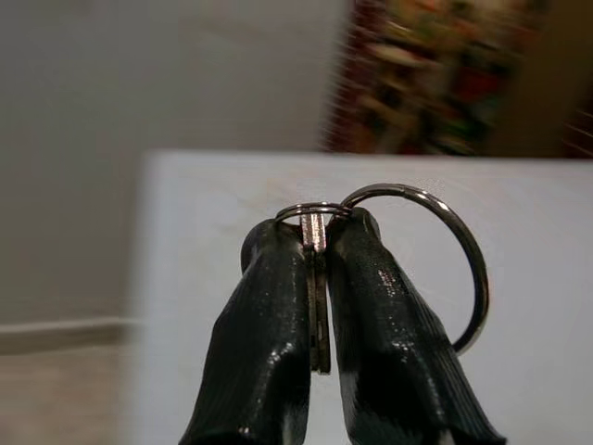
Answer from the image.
range to the point at (25, 300) = 868 millimetres
line length the point at (345, 99) to the point at (57, 246) = 702 millimetres
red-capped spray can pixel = Not in frame
pixel of the keys = (316, 278)
